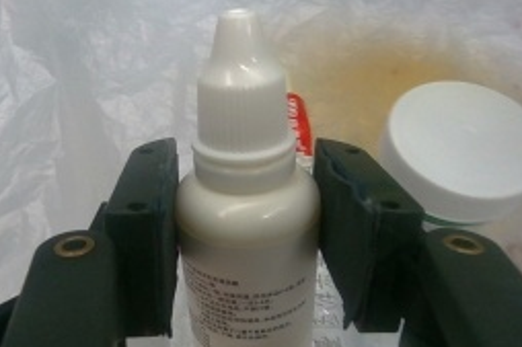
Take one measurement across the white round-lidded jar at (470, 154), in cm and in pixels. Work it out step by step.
True span ≈ 4.0 cm
Edges: (407, 92), (518, 202)
Apparent span = sqrt((518 - 407)^2 + (202 - 92)^2) = 156 px
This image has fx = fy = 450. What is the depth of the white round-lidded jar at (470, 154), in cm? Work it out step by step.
Distance from the camera = focal length * true span / apparent span = 450 * 4.0 / 156 = 11.5 cm
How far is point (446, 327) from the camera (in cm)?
6.2
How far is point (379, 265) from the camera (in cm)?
7.7
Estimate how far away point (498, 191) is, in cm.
10.6
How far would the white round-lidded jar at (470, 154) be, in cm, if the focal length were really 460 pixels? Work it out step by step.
Distance from the camera = focal length * true span / apparent span = 460 * 4.0 / 156 = 11.8 cm
